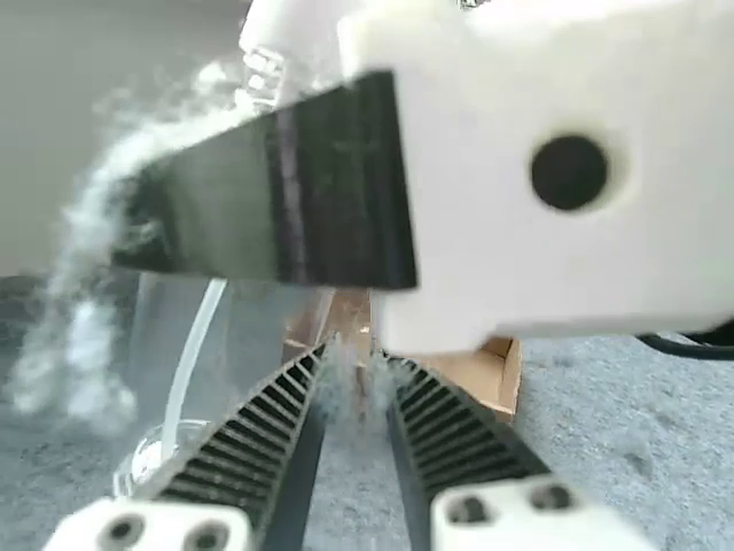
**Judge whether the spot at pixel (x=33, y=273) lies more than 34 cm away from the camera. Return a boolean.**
true

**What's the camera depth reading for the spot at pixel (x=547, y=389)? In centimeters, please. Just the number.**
41.8

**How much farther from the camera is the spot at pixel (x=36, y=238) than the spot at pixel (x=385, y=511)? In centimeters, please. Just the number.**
14.2

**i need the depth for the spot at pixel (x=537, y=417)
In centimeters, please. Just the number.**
38.2

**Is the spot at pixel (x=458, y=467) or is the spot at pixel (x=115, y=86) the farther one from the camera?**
spot at pixel (x=115, y=86)

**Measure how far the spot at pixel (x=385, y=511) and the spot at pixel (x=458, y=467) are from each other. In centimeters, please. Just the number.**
21.1

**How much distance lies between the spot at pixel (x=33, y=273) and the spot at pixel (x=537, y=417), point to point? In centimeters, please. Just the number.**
41.9

